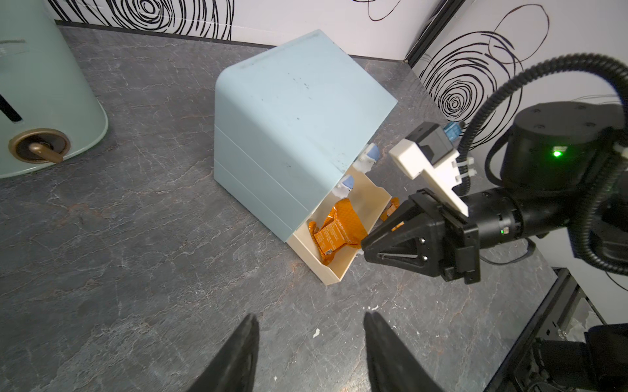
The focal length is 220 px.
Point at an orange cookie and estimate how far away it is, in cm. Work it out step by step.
Location: (340, 227)
Edge pixels: (315, 242), (360, 219)
Size in pixels = sqrt((360 - 315)**2 + (242 - 219)**2) = 51 px
Physical size ~ 7.3 cm
Depth = focal length * physical size / size in pixels = 220 * 7.3 / 51 = 31.5 cm
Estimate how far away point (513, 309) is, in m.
0.435
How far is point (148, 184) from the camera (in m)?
0.278
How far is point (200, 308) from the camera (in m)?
0.244
